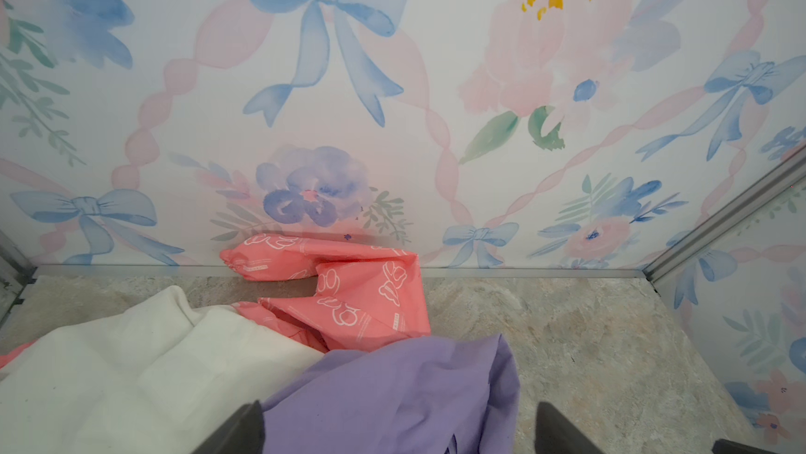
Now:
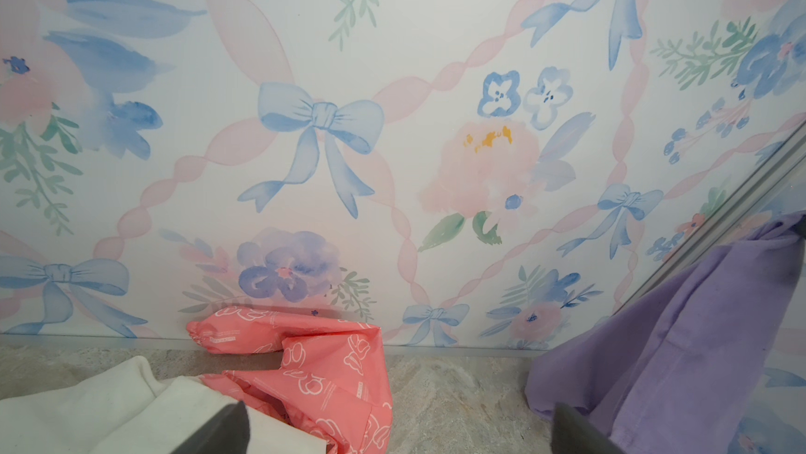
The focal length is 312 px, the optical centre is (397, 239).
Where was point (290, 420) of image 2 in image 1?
[326, 347]
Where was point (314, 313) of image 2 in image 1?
[346, 238]
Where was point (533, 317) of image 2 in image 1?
[594, 234]
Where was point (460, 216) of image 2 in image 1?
[513, 116]
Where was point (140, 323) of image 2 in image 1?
[177, 251]
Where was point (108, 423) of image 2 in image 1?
[151, 351]
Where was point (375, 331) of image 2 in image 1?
[412, 258]
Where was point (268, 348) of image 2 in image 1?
[303, 274]
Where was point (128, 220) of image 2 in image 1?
[135, 145]
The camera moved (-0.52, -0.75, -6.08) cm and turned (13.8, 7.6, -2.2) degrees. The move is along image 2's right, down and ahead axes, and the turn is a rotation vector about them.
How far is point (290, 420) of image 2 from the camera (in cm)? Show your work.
Same point in image 1: (326, 347)
Lens distortion: small, but non-square pixels can throw off triangulation
Estimated depth ≈ 37.7 cm
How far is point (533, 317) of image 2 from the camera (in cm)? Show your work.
Same point in image 1: (594, 234)
Lens distortion: small
With the camera's turn undone = (594, 234) rotated by (-13.8, -7.6, 2.2) degrees = (543, 315)
Disparity in x = 543 − 533 = 10 px
Pixels from centre = 543 − 397 = 146 px
Depth = (focal length × move right − pixels from centre × move ahead) / disparity = (312 × (-0.52) − 146 × (-6.08)) / 10 = (-162.24 − (-887.68)) / 10 = 725.44 / 10 = 72.5 cm
